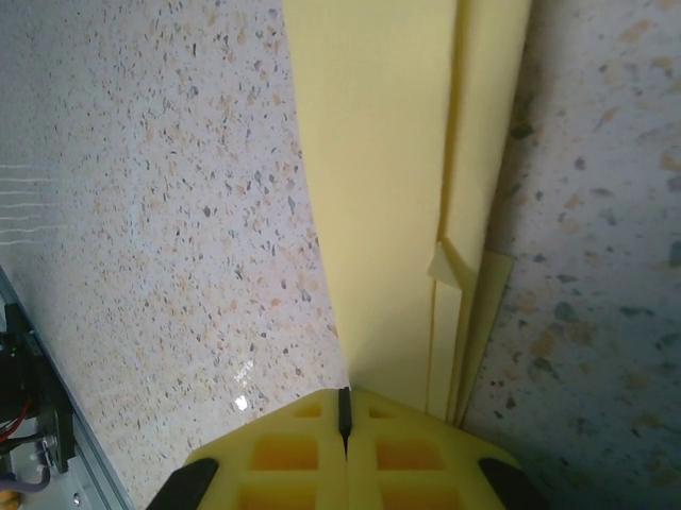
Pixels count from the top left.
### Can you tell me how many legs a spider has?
A spider has eight legs.

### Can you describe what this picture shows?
It is a close view past a yellow gripper of a yellow sheet lying on a speckled surface, with some dark equipment off to the lower left.

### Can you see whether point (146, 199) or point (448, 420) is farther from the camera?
Point (146, 199).

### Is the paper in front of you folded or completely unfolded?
It is folded.

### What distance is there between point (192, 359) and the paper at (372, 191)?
11.0 centimetres.

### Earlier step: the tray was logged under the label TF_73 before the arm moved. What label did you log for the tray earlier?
TF_73

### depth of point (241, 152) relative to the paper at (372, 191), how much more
3.7 centimetres.

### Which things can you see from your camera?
I can see yellow gripper fingers, a piece of yellow paper, a speckled surface, and some dark equipment with wires at the edge.

